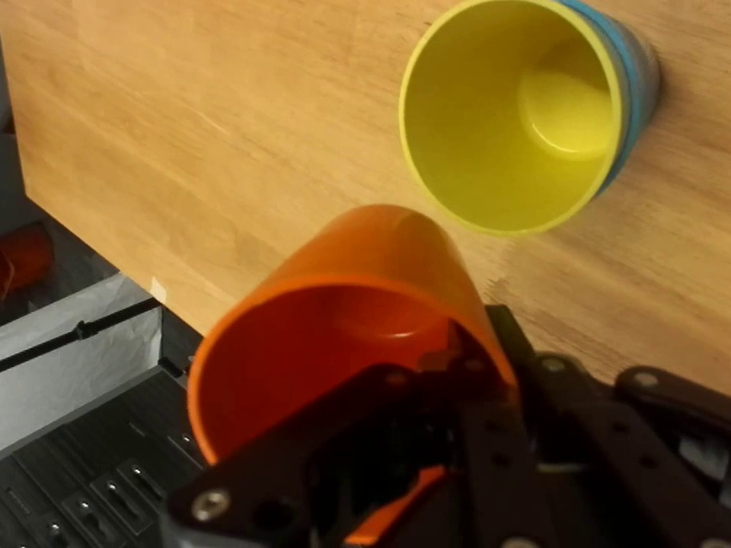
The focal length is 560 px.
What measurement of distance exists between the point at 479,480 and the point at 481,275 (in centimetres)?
25.3

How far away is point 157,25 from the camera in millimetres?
422

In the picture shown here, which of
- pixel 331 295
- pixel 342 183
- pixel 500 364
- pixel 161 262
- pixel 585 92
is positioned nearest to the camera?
pixel 500 364

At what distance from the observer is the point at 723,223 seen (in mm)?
243

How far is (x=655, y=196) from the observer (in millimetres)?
255

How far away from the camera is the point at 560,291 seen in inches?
11.85

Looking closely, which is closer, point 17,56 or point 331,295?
point 331,295

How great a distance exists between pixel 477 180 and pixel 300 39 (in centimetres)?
18.2

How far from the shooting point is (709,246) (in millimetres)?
249

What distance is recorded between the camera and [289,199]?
1.326ft

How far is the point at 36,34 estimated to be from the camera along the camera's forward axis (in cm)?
52.9

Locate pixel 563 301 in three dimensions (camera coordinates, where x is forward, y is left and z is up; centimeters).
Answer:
(30.3, -10.8, -1.5)

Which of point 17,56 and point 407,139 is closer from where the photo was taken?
point 407,139

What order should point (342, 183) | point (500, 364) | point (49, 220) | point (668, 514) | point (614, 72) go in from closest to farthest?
point (668, 514), point (500, 364), point (614, 72), point (342, 183), point (49, 220)

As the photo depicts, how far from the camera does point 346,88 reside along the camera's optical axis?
0.339m

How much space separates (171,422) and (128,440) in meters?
0.126

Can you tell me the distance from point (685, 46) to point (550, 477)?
212mm

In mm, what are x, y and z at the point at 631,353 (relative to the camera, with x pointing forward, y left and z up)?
(289, -139, -42)

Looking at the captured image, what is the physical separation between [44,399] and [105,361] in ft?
0.804

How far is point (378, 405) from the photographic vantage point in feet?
0.362

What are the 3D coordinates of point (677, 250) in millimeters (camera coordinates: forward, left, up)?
(258, -145, 11)

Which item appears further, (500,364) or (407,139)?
(407,139)

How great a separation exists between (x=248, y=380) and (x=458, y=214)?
0.095 metres
